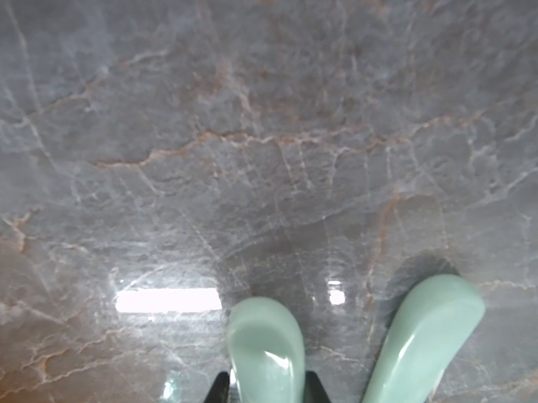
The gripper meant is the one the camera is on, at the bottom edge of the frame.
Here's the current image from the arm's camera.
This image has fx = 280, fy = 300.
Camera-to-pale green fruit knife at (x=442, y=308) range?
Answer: 3.3 in or so.
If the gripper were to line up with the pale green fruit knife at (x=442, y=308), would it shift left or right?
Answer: Right for the pale green fruit knife at (x=442, y=308).
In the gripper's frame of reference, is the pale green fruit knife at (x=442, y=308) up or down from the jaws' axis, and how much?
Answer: Go 1.2 in up.
